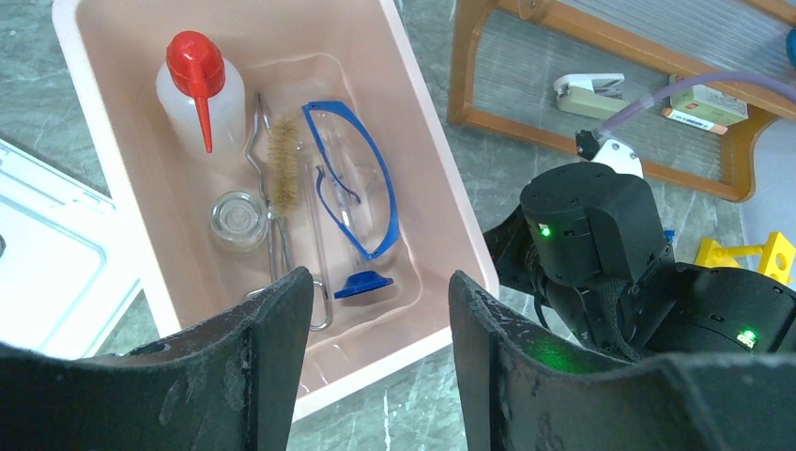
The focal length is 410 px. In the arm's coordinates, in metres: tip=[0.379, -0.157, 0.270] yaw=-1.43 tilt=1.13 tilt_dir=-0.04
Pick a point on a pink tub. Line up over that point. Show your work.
Pink tub: at (422, 159)
Where the gripper would land: (296, 298)
Offset right in the picture ≈ 0.077 m
Offset up in the picture ≈ 0.106 m
Picture right, in the arm's axes = (cos(yaw), sin(yaw)) = (cos(-1.43), sin(-1.43)) = (0.140, -0.990)
Picture up, in the arm's axes = (-sin(yaw), cos(yaw)) = (0.990, 0.140)
Move = offset right × picture right + offset up × picture up = 0.077 × (0.140, -0.990) + 0.106 × (0.990, 0.140) = (0.116, -0.061) m
Target = tip + move = (0.379, -0.157) + (0.116, -0.061) = (0.495, -0.218) m
Length of the move = √(0.116² + (-0.061)²) = 0.131 m
Lined up before the move (within 0.02 m)? 0.131 ≥ 0.02, so no
